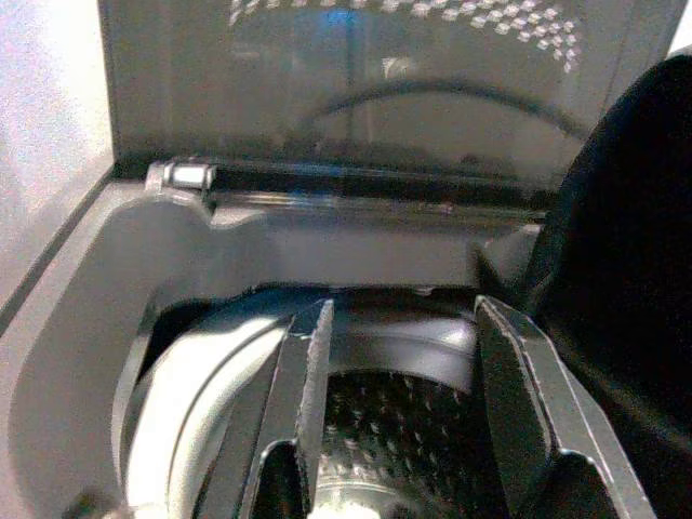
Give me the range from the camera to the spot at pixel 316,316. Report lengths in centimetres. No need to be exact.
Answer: Approx. 10 centimetres
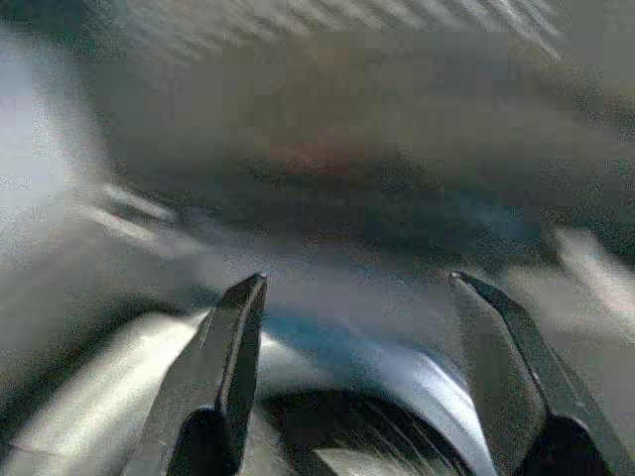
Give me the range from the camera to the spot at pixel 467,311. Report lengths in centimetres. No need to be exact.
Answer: Approx. 10 centimetres
